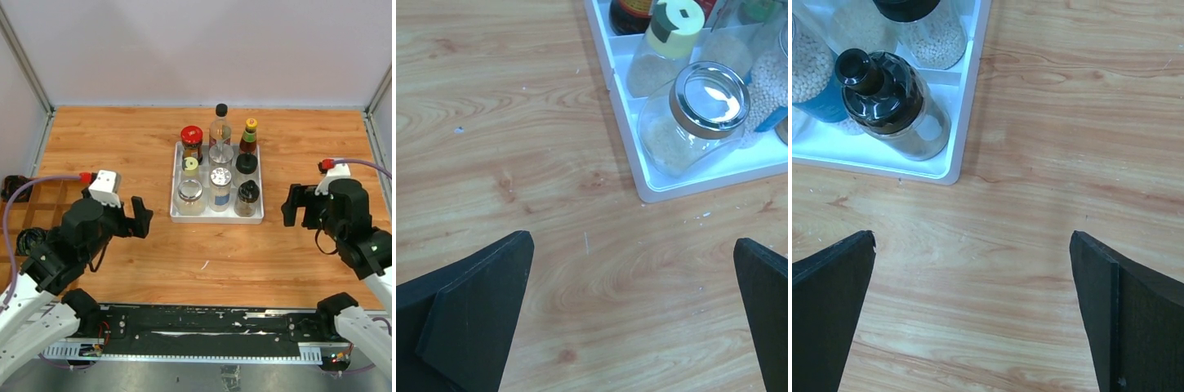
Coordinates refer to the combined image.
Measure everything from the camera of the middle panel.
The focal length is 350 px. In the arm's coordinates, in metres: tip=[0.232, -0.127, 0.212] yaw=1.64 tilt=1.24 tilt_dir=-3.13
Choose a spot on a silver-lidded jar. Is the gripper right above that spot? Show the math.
Silver-lidded jar: pixel (704, 105)
Spot straight below the gripper: (596, 291)
Gap right in the picture ≈ 0.074 m
Gap up in the picture ≈ 0.144 m
Picture right, in the arm's axes = (cos(yaw), sin(yaw)) = (cos(1.64), sin(1.64)) = (-0.069, 0.998)
Picture up, in the arm's axes = (-sin(yaw), cos(yaw)) = (-0.998, -0.069)
Move = gap right × picture right + gap up × picture up = 0.074 × (-0.069, 0.998) + 0.144 × (-0.998, -0.069) = (-0.149, 0.064) m
Goal = tip + move = (0.232, -0.127) + (-0.149, 0.064) = (0.083, -0.063) m
Length of the move = √((-0.149)² + 0.064²) = 0.162 m
Lined up (within 0.02 m)? 0.162 ≥ 0.02, so no
